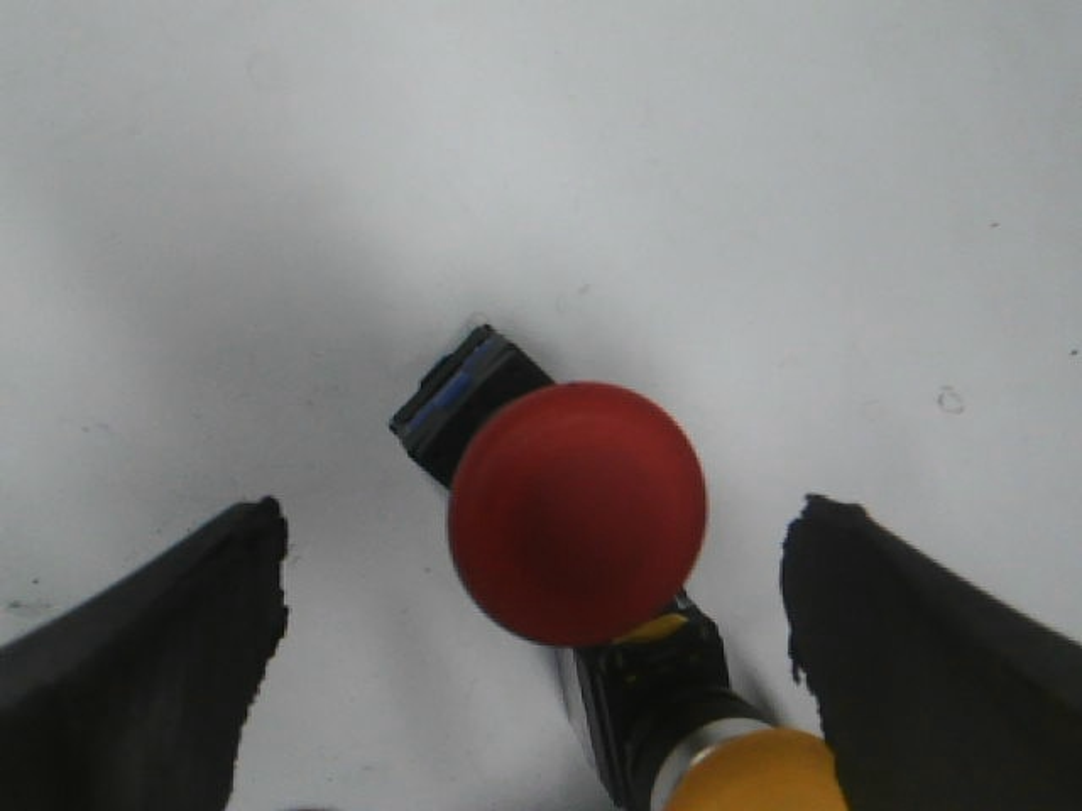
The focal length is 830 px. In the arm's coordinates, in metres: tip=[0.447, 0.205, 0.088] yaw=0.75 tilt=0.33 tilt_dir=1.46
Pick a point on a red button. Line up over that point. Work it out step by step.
Red button: at (577, 511)
Spot straight below the gripper: (532, 598)
Offset right in the image ≈ 0.007 m
Offset up in the image ≈ 0.012 m
Image right, in the arm's axes = (cos(yaw), sin(yaw)) = (cos(0.75), sin(0.75)) = (0.732, 0.682)
Image up, in the arm's axes = (-sin(yaw), cos(yaw)) = (-0.682, 0.732)
Move = offset right × image right + offset up × image up = 0.007 × (0.732, 0.682) + 0.012 × (-0.682, 0.732) = (-0.003, 0.014) m
Target = tip + move = (0.447, 0.205) + (-0.003, 0.014) = (0.444, 0.219) m
Distance to move = √((-0.003)² + 0.014²) = 0.014 m
Lined up already (within 0.02 m)? 0.014 < 0.02, so yes
